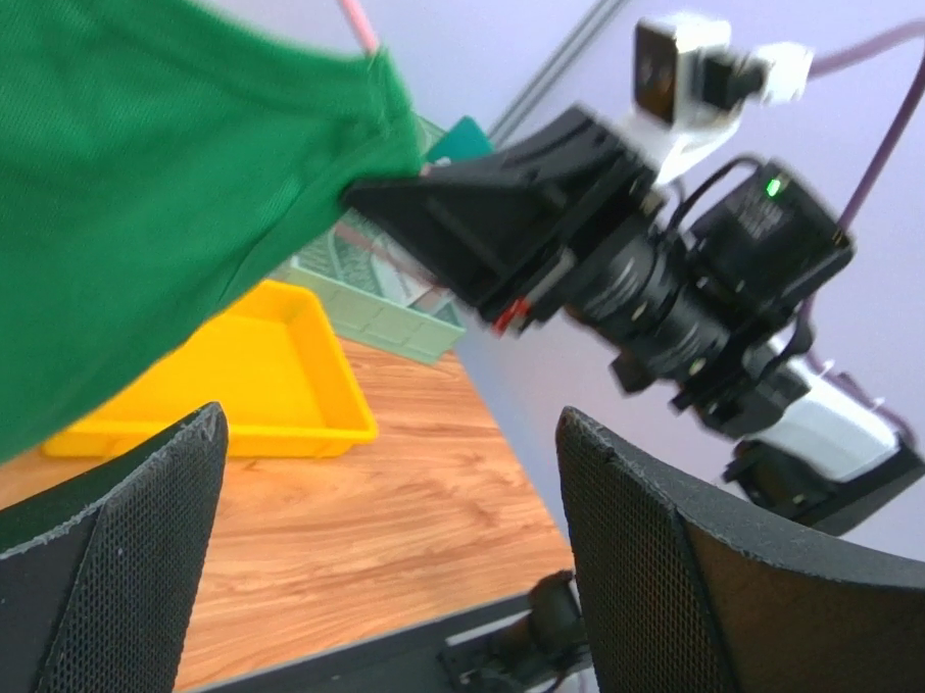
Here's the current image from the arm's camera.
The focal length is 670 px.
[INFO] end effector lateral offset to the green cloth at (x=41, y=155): 5.1 inches left
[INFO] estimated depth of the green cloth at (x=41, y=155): 9.5 inches
